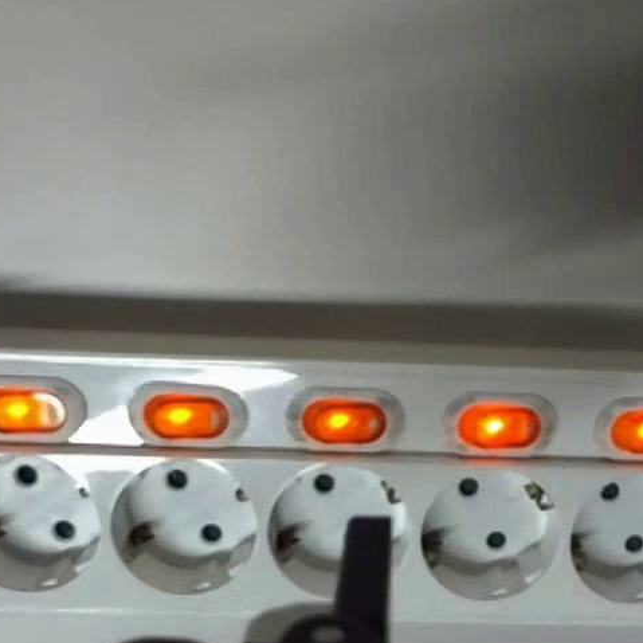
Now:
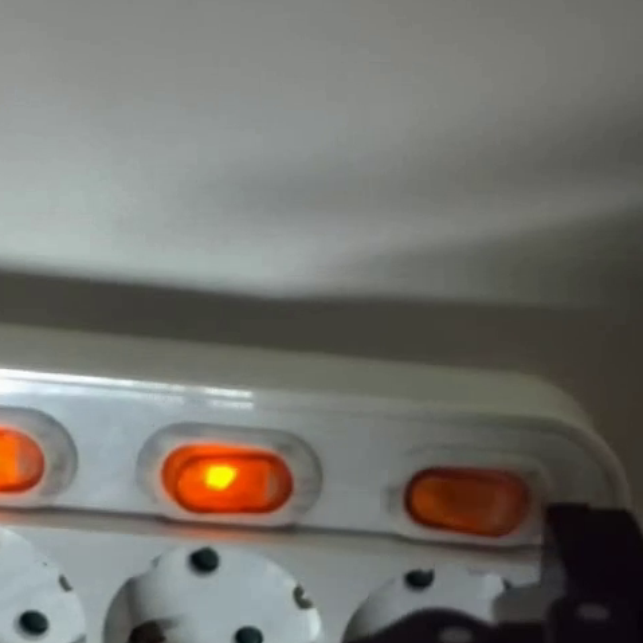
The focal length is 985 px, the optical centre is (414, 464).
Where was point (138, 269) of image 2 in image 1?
[567, 296]
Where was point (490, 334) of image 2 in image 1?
out of view
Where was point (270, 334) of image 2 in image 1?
out of view
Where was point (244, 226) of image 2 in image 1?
[636, 263]
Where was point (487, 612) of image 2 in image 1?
out of view
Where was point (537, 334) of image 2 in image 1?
out of view
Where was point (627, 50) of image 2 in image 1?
out of view
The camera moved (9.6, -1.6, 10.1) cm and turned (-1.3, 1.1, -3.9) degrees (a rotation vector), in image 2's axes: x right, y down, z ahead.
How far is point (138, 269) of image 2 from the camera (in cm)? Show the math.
Same point in image 1: (567, 296)
Lens distortion: small
With the camera's turn undone = (567, 296) rotated by (1.3, -1.1, 3.9) degrees = (560, 284)
Shift in x = 560 − 138 = 422 px
Pixels from centre = 560 − 414 = 146 px
Depth = (focal length × move right − pixels from centre × move ahead) ÷ shift = (985 × 9.6 − 146 × 10.1) ÷ 422 = (9456 − 1474.6) ÷ 422 = 7981.4 ÷ 422 = 18.9 cm
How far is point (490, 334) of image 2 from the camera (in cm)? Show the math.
Same point in image 1: out of view, so can't triangulate
Estimated depth ≈ 19.8 cm
